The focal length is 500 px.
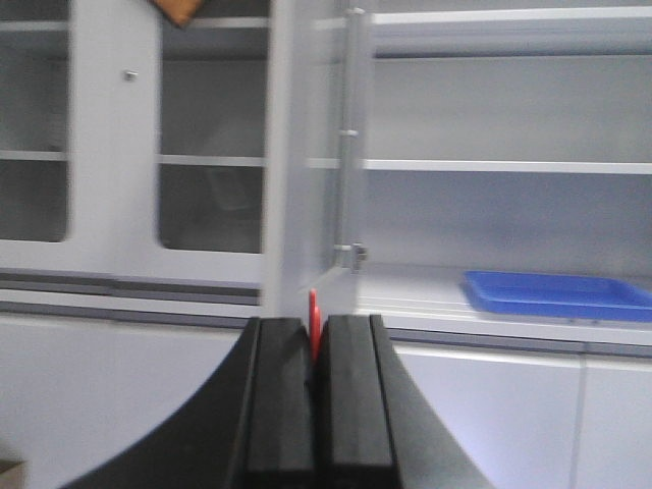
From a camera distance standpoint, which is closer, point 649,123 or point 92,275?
point 92,275

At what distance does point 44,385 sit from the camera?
1043mm

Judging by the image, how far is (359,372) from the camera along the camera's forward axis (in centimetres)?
8.9

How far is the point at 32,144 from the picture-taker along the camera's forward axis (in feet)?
3.535

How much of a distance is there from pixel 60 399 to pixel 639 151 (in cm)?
144.0

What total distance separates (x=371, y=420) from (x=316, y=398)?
0.041ft

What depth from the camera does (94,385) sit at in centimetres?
102.4

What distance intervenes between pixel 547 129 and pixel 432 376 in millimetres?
726

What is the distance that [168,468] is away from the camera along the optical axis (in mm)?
64

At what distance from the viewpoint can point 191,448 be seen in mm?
68

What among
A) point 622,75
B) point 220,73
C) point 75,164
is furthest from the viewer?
point 622,75

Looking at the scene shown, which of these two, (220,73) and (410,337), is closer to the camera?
(410,337)

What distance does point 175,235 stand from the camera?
1.029 meters

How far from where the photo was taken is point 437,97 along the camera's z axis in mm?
1308

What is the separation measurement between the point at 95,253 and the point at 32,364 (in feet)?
0.916

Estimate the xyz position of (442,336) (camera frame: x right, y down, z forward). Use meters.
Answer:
(0.233, 0.210, 0.916)

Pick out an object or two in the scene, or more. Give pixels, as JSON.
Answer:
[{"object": "thin bright red plastic spoon", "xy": [314, 309]}]

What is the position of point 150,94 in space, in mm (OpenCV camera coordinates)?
(-312, -242, 957)
